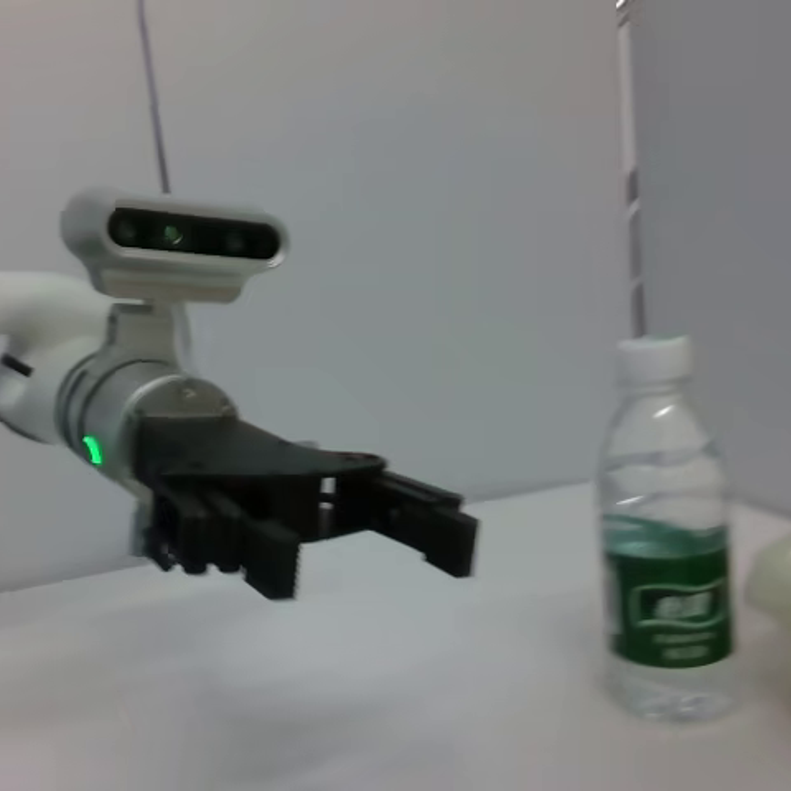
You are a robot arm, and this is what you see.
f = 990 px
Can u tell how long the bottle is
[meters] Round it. 0.18
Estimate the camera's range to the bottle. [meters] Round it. 0.45
